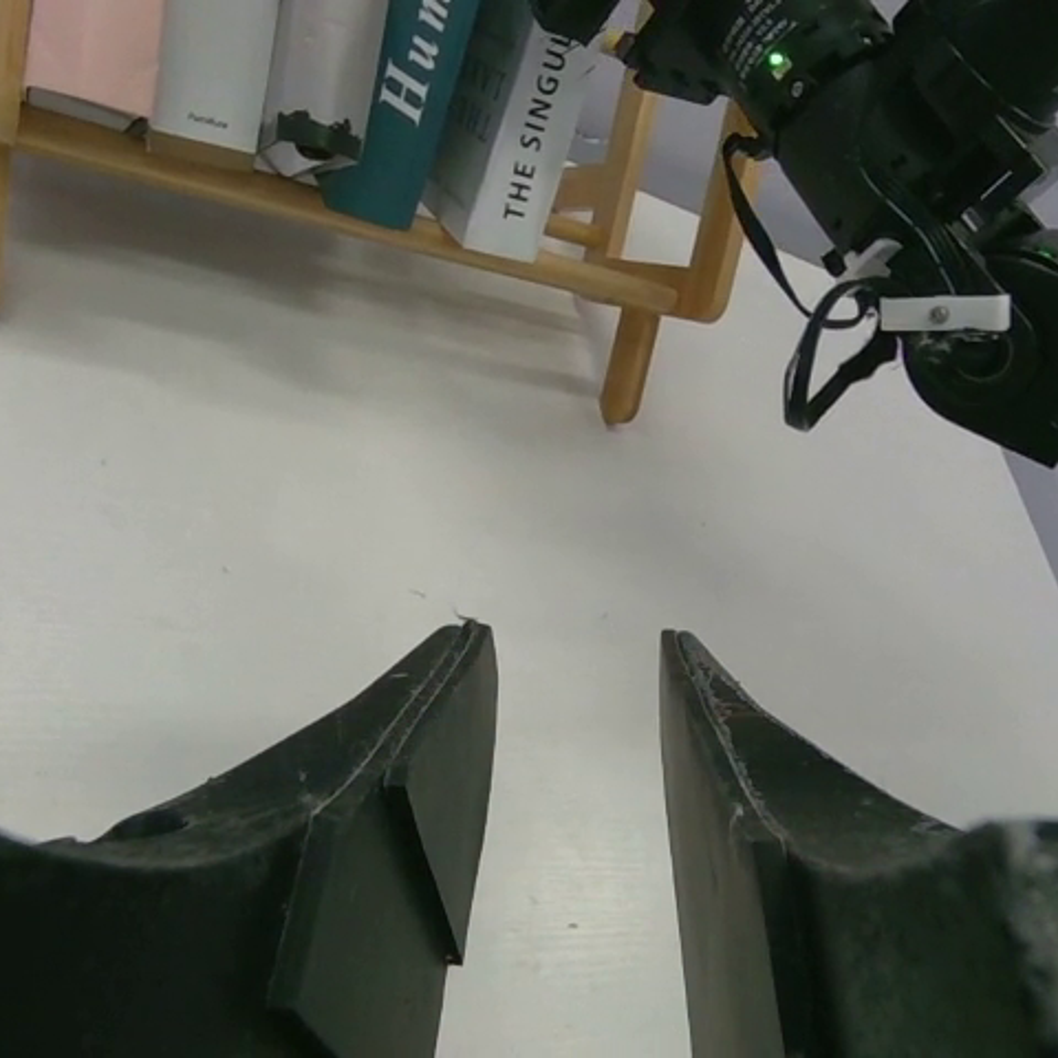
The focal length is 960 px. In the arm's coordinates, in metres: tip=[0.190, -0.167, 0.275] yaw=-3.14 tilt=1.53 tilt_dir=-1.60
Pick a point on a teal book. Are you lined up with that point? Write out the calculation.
Teal book: at (373, 188)
Where the gripper would land if lowered straight down: (196, 965)
Offset right in the image ≈ -0.025 m (measured in the arm's xy plane; from this camera angle, the point appears right of the landing spot)
Offset up in the image ≈ 0.292 m
Image right, in the arm's axes = (cos(yaw), sin(yaw)) = (cos(-3.14), sin(-3.14)) = (-1.000, -0.002)
Image up, in the arm's axes = (-sin(yaw), cos(yaw)) = (0.002, -1.000)
Move = offset right * image right + offset up * image up = -0.025 * (-1.000, -0.002) + 0.292 * (0.002, -1.000) = (0.026, -0.292) m
Target = tip + move = (0.190, -0.167) + (0.026, -0.292) = (0.216, -0.459) m
Distance to move = sqrt(0.026^2 + (-0.292)^2) = 0.293 m
Lined up (within 0.02 m)? 0.293 >= 0.02, so no
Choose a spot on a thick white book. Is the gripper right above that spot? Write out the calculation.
Thick white book: at (516, 104)
Where the gripper would land if lowered straight down: (196, 965)
Offset right in the image ≈ 0.019 m
Offset up in the image ≈ 0.328 m
Image right, in the arm's axes = (cos(yaw), sin(yaw)) = (cos(-3.14), sin(-3.14)) = (-1.000, -0.002)
Image up, in the arm's axes = (-sin(yaw), cos(yaw)) = (0.002, -1.000)
Move = offset right * image right + offset up * image up = 0.019 * (-1.000, -0.002) + 0.328 * (0.002, -1.000) = (-0.018, -0.328) m
Target = tip + move = (0.190, -0.167) + (-0.018, -0.328) = (0.172, -0.495) m
Distance to move = sqrt((-0.018)^2 + (-0.328)^2) = 0.328 m
Lined up (within 0.02 m)? 0.328 >= 0.02, so no
